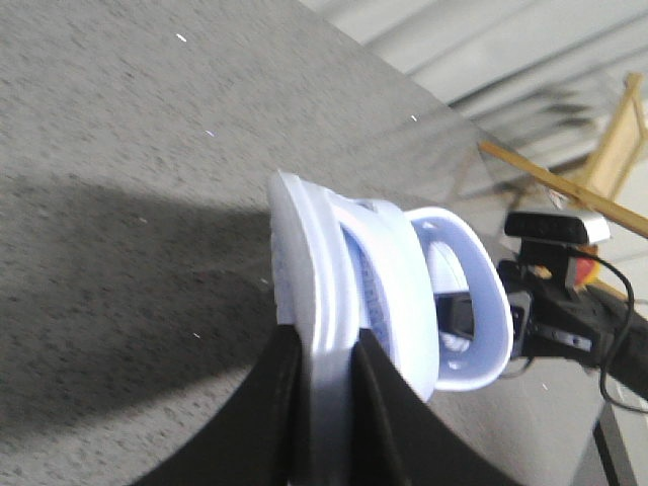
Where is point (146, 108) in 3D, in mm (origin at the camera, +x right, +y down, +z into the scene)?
(-104, -66, 292)

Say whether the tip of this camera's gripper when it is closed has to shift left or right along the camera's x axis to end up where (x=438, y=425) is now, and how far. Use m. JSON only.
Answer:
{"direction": "right", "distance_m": 0.018}

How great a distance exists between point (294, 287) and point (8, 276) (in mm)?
155

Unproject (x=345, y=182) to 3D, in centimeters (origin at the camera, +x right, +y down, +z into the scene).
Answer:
(2.0, -3.8, 46.7)

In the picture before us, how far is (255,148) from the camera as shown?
1.204ft

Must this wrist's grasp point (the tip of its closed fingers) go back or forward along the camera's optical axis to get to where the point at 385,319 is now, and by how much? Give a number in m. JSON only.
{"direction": "forward", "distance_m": 0.022}

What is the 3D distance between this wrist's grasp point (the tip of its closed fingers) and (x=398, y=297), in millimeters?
35

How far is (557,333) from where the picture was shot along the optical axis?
1.120 feet

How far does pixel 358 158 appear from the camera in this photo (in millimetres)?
504

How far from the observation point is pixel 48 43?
0.829 ft

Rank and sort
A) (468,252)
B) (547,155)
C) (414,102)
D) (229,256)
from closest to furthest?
(468,252) → (229,256) → (414,102) → (547,155)

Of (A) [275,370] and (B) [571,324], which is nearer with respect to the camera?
(A) [275,370]

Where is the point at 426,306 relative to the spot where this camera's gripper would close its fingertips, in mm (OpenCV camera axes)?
(33, -6, 45)

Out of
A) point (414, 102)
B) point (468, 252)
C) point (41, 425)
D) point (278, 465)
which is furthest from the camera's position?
point (414, 102)

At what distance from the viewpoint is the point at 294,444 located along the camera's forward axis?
0.096 meters

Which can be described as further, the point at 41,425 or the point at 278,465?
the point at 41,425

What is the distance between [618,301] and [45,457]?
45.9 cm

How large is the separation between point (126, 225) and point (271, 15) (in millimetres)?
271

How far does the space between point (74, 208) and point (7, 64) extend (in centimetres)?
7.2

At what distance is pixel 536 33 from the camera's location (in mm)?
690

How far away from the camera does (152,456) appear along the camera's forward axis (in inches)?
9.09

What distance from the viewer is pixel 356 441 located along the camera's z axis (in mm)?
94

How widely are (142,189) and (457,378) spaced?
0.188 metres

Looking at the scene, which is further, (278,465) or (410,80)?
(410,80)

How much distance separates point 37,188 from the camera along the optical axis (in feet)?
0.740

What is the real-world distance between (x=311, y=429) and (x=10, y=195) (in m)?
0.186

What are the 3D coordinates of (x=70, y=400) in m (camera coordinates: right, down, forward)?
(-0.106, 0.074, 0.209)
